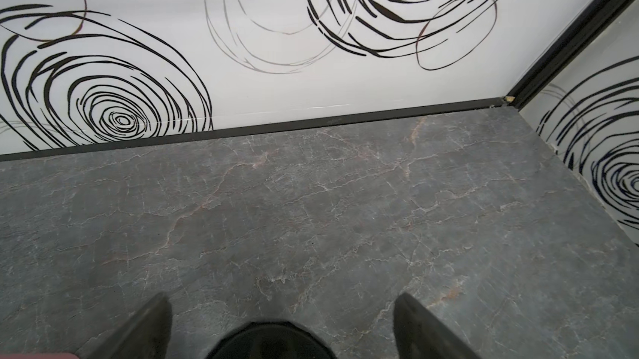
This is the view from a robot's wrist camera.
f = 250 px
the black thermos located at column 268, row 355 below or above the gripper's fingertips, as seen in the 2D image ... below
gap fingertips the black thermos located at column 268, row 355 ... 1.9 cm
